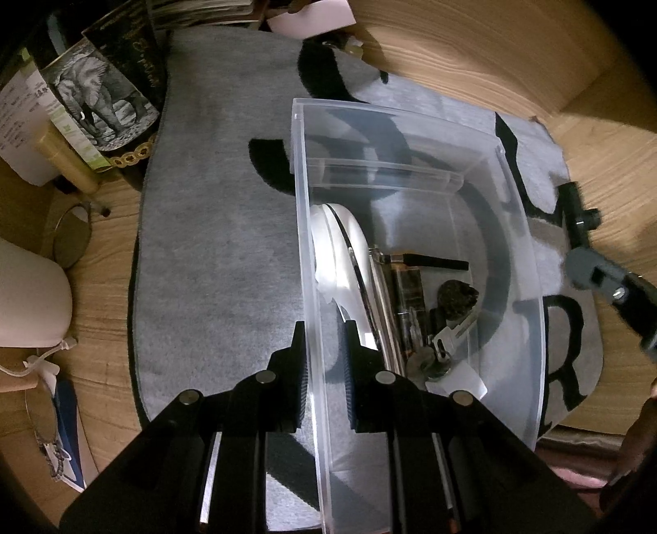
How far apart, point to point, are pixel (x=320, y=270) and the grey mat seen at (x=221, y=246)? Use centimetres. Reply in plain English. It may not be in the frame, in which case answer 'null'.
Around 7.9 centimeters.

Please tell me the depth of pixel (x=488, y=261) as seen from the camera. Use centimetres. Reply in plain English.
The depth is 18.6 centimeters.

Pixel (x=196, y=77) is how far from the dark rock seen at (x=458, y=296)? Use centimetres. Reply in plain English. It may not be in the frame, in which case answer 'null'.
Best guess: 25.9 centimeters.

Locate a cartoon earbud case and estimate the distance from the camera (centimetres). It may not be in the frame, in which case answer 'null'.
null

